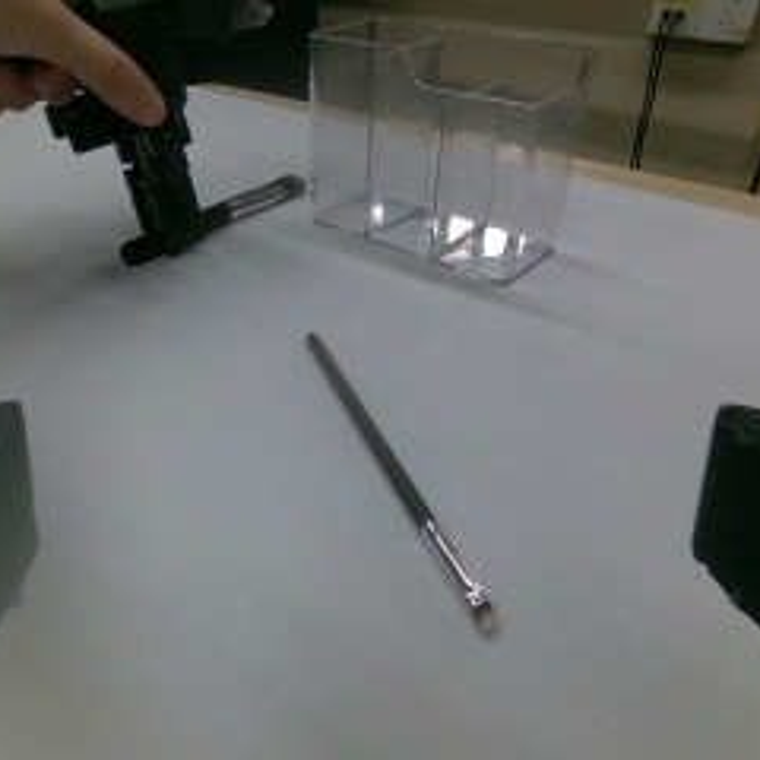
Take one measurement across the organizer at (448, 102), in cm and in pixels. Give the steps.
Actual size ≈ 12.9 cm
Opposite edges: (312, 133), (567, 165)
Size in the image = √((567 − 312)² + (165 − 133)²) = 257 px
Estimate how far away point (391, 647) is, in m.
0.177
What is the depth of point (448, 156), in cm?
31.8
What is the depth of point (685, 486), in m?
0.221
